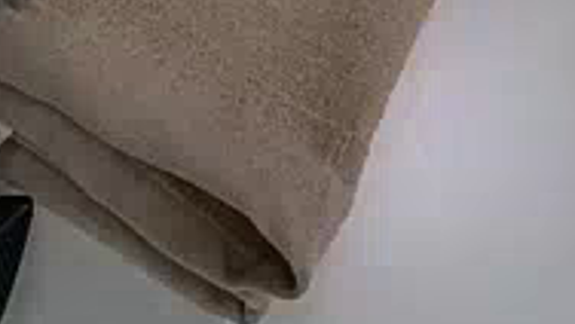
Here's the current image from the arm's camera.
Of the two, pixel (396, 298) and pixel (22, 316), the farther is pixel (396, 298).
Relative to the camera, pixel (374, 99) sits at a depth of 0.25 m.
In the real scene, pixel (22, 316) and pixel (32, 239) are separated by 0.02 m, point to point.
